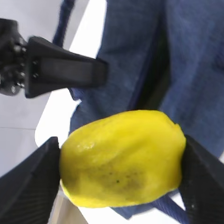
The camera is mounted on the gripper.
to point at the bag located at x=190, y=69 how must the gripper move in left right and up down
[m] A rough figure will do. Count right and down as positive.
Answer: 0.06, -0.02
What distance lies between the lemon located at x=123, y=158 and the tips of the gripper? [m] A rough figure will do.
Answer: 0.02
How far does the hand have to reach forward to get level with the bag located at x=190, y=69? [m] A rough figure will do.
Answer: 0.07
